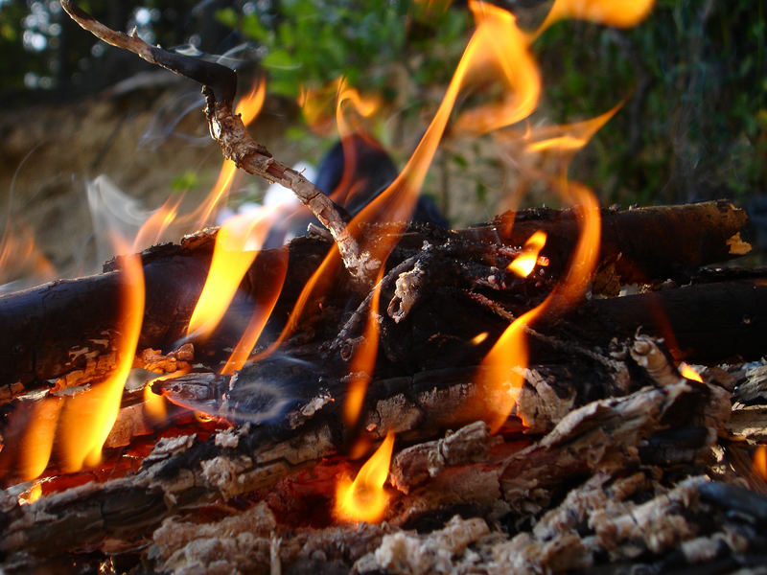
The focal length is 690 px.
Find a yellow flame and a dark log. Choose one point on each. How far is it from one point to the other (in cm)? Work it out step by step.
Yellow flame: pixel (555, 301), depth ~ 41.4 cm
Dark log: pixel (639, 237), depth ~ 49.9 cm
Difference across the image ~ 9.4 cm
Depth difference = 49.9 - 41.4 = 8.5 cm
Total distance = sqrt(difference across the image**2 + depth difference**2) = sqrt(9.4**2 + 8.5**2) = 12.7 cm
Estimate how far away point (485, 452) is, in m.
0.36
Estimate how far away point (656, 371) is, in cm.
37.0
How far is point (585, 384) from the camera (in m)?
0.38
